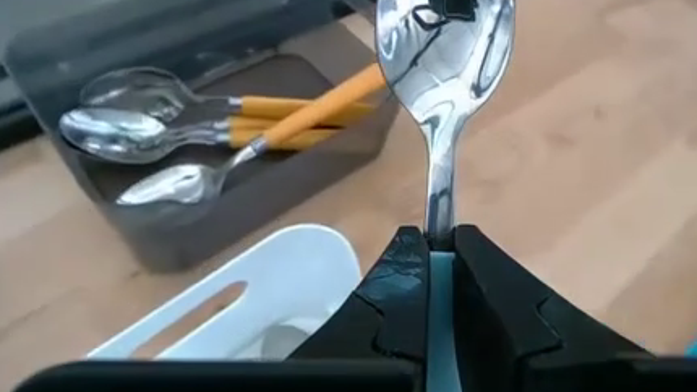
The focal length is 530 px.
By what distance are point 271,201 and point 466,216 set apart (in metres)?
0.126

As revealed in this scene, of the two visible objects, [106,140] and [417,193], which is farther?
[417,193]

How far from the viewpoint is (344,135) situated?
1.065ft

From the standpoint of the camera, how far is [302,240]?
22.9 centimetres

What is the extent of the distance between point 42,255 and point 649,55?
19.71 inches

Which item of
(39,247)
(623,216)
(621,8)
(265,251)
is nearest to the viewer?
(265,251)

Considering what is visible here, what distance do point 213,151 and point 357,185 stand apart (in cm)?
9.6

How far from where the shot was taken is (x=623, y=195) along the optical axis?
1.189ft

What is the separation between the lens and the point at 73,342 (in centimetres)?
27.8

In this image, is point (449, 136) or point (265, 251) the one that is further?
point (265, 251)

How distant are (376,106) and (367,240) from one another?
0.085 metres

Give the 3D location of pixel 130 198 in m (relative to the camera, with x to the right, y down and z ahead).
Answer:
(-0.127, 0.001, 0.314)

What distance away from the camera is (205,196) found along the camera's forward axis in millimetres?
309

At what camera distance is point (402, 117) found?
1.285ft

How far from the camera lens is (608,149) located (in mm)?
387

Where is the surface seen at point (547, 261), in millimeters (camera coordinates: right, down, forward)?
(125, 41, 326)

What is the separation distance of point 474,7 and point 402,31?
0.053 ft

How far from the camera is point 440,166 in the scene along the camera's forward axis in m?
0.106

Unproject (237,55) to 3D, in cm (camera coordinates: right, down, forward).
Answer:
(-8.5, -10.8, 40.3)

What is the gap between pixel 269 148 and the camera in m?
0.323

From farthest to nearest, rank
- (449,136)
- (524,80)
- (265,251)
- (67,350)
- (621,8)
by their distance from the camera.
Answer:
(621,8) → (524,80) → (67,350) → (265,251) → (449,136)

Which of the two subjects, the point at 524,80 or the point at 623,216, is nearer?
the point at 623,216

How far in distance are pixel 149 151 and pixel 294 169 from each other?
9.0 centimetres
